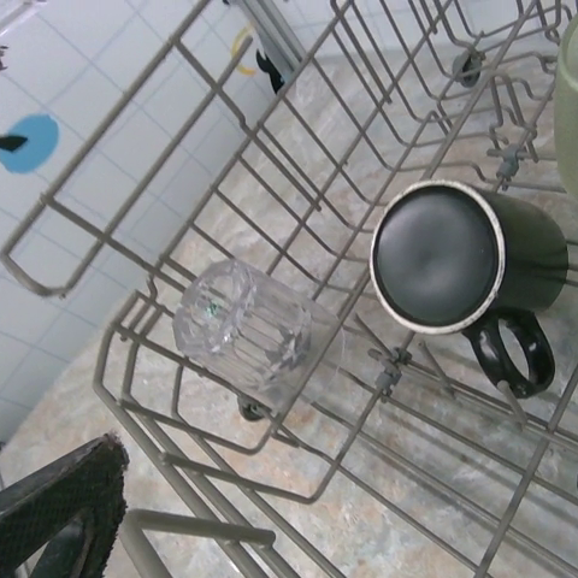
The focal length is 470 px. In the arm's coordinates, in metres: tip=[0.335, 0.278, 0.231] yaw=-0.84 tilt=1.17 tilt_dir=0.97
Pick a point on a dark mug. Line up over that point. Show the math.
Dark mug: pixel (467, 260)
Where the gripper would land: (561, 574)
Offset right in the image: about 0.011 m (as if seen from straight overhead; perspective puts the point's pixel left of the landing spot)
Offset up in the image: about 0.122 m
Image right, in the arm's axes = (cos(yaw), sin(yaw)) = (cos(-0.84), sin(-0.84)) = (0.667, -0.745)
Image up, in the arm's axes = (-sin(yaw), cos(yaw)) = (0.745, 0.667)
Move = offset right * image right + offset up * image up = 0.011 * (0.667, -0.745) + 0.122 * (0.745, 0.667) = (0.098, 0.073) m
Goal = tip + move = (0.335, 0.278) + (0.098, 0.073) = (0.433, 0.351) m
Length of the move = sqrt(0.098^2 + 0.073^2) = 0.122 m
Lined up already (within 0.02 m)? 0.122 >= 0.02, so no
